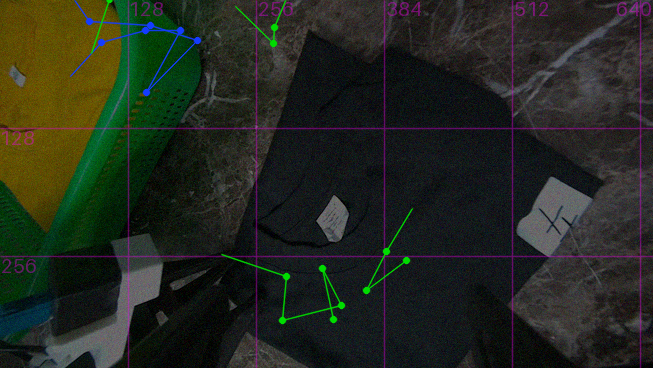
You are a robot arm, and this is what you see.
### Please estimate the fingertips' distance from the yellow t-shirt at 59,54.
Around 0.336 m.

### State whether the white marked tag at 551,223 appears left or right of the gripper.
Right.

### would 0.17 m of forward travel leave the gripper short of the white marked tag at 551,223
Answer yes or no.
No.

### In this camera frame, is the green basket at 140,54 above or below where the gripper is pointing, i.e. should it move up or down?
Up.

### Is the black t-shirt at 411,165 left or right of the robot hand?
Right.

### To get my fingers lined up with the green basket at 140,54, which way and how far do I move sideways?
0.133 m to the left.

